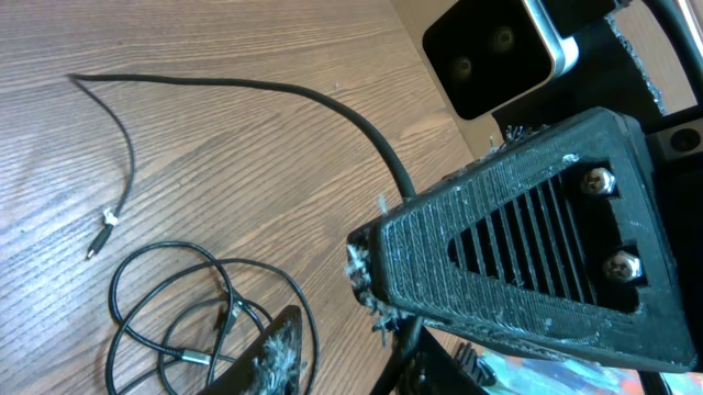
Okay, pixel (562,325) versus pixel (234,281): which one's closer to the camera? pixel (562,325)
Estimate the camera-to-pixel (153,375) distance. 31.1 cm
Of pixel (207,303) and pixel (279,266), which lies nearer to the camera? pixel (207,303)
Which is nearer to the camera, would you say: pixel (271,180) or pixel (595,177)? pixel (595,177)
